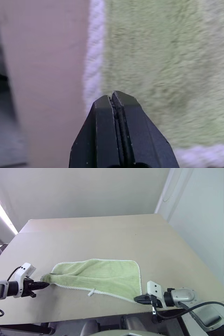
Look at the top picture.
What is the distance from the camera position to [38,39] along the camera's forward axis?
0.387 feet

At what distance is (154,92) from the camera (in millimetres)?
97

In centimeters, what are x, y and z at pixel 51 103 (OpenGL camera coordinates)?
(-3.0, -1.0, -10.4)

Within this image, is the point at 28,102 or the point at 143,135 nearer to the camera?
the point at 143,135

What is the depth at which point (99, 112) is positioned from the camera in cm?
7.3

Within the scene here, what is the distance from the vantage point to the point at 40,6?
5.01 inches

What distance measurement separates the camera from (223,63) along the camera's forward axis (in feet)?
0.353

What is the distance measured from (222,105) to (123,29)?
59 millimetres

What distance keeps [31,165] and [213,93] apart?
0.294ft

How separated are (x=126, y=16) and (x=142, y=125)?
0.069 meters

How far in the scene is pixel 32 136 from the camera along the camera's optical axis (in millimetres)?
96

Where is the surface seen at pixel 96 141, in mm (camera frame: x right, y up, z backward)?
(-4, -17, -63)

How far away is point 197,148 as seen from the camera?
0.092 meters

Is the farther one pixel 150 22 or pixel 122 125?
pixel 150 22

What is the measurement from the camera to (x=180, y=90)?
9.8 cm

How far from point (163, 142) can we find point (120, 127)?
0.014 meters

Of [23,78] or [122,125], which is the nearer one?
[122,125]

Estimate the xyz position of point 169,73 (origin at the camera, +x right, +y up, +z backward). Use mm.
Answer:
(26, 5, -100)

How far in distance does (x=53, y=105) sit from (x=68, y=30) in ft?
0.145

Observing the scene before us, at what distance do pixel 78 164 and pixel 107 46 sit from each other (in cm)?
6.9

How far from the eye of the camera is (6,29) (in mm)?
122
